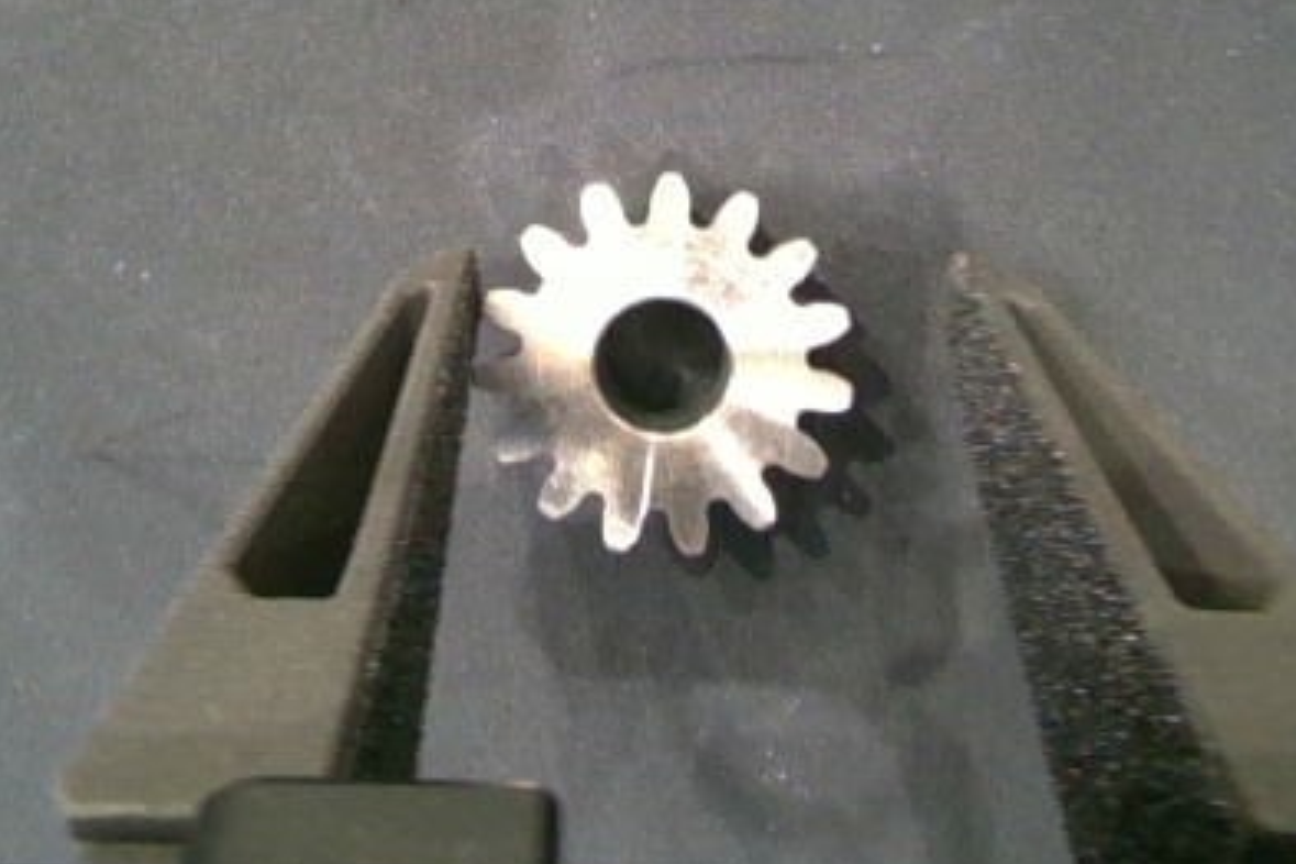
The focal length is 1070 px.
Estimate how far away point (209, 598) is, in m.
0.07
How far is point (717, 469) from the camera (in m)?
0.12
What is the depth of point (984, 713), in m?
0.14
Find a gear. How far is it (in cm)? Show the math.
Pixel: (661, 380)
Edge pixels: (655, 509), (682, 184)
Span in the image = sqrt((682 - 655)^2 + (509 - 184)^2) = 326 px
Actual span ≈ 3.6 cm
Depth = focal length * actual span / span in the image = 1070 * 3.6 / 326 = 11.8 cm
